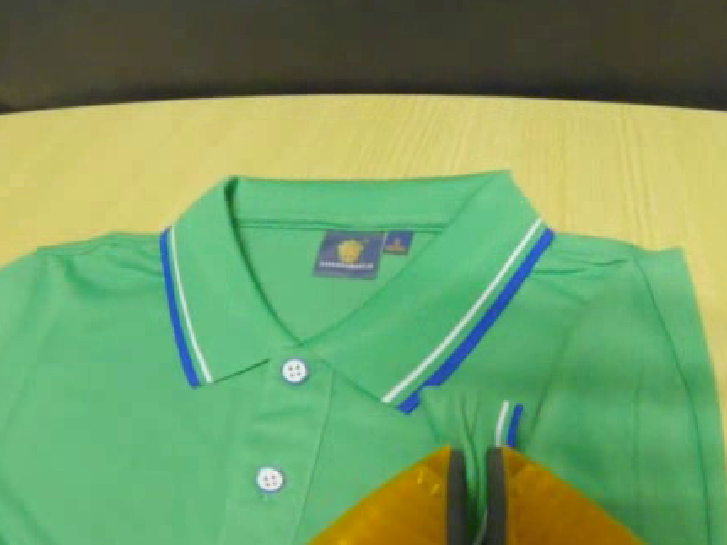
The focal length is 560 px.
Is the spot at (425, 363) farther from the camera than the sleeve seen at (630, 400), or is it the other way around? spot at (425, 363)
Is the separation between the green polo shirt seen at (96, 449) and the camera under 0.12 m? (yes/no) No.
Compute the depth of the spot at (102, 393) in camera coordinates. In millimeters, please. 207
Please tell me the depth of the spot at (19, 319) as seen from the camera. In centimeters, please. 24
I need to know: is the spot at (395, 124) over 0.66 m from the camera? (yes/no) No.
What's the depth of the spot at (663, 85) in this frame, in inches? 11
